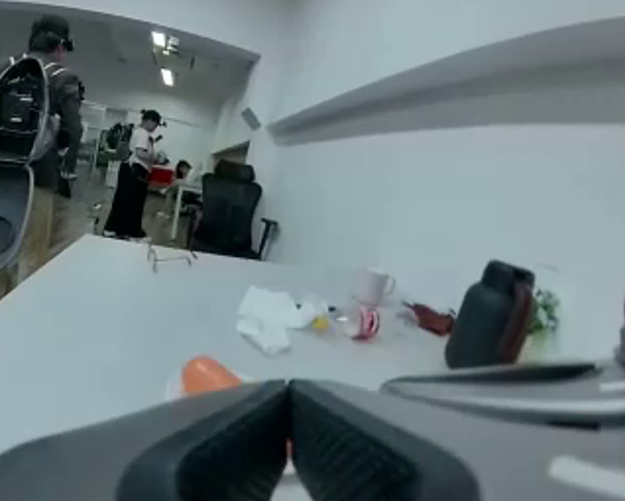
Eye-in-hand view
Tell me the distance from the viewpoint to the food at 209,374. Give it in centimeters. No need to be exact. Approx. 29 centimeters
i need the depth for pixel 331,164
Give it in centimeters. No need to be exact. Approx. 161 centimeters
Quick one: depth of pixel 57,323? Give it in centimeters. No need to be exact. Approx. 33 centimeters
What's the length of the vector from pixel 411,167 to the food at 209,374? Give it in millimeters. Approx. 1026 millimeters
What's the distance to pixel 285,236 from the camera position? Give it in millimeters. Approx. 2000 millimeters
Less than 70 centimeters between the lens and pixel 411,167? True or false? False
